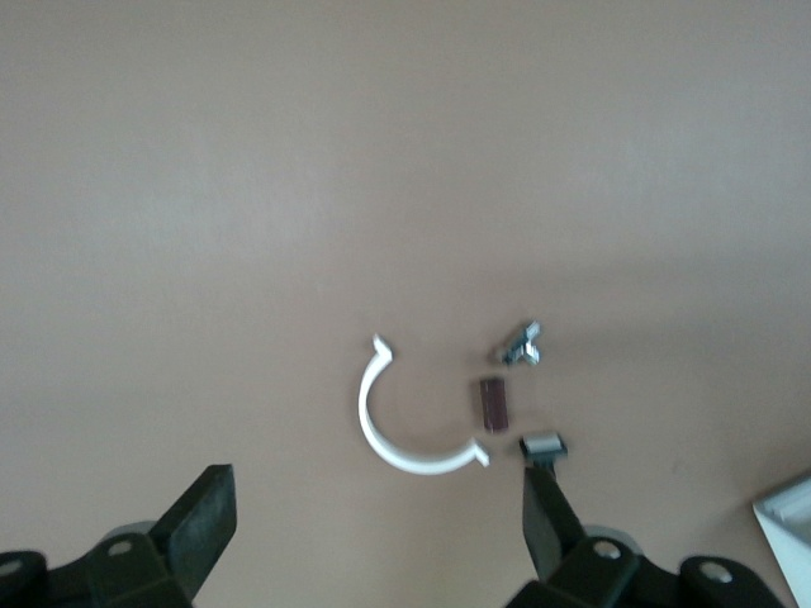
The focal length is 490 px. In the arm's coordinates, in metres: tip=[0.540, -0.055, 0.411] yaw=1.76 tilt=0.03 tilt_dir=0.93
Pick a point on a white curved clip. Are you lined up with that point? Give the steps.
White curved clip: pixel (388, 451)
Going straight down, the gripper lands at: (392, 322)
Offset right in the picture: about -0.009 m
Offset up in the picture: about -0.153 m
Picture right, in the arm's axes = (cos(yaw), sin(yaw)) = (cos(1.76), sin(1.76)) = (-0.188, 0.982)
Picture up, in the arm's axes = (-sin(yaw), cos(yaw)) = (-0.982, -0.188)
Move = offset right * picture right + offset up * picture up = -0.009 * (-0.188, 0.982) + (-0.153) * (-0.982, -0.188) = (0.152, 0.020) m
Target = tip + move = (0.540, -0.055) + (0.152, 0.020) = (0.692, -0.035) m
Distance to move = sqrt(0.152^2 + 0.020^2) = 0.153 m
Lined up (within 0.02 m)? 0.153 >= 0.02, so no
